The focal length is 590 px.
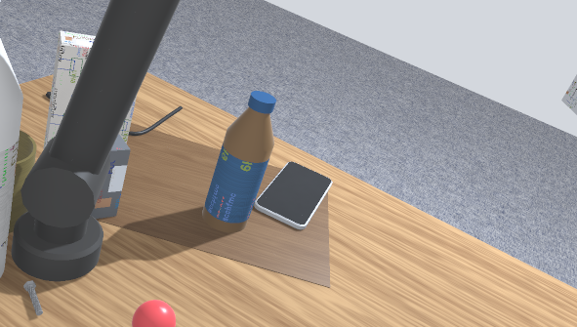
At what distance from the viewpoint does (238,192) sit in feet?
2.285

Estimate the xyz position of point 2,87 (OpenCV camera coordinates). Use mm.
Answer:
(-220, -59, 449)

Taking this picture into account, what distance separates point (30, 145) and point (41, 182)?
0.110m

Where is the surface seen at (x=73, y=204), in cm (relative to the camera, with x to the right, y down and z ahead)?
(-19.4, 3.7, 53.2)

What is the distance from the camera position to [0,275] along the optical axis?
0.553 meters

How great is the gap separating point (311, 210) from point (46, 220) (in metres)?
0.374

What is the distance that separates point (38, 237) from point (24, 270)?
34 millimetres

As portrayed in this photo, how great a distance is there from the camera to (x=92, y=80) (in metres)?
0.488

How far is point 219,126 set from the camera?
3.147 ft

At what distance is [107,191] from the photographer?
65.6 centimetres

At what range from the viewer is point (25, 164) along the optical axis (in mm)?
579

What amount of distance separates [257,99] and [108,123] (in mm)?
195

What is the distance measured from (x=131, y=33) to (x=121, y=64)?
0.093 feet

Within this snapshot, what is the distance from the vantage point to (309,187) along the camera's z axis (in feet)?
2.831

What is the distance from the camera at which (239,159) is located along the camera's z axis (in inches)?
26.58

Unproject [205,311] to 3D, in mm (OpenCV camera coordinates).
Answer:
(-84, 151, 603)

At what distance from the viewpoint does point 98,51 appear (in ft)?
1.575
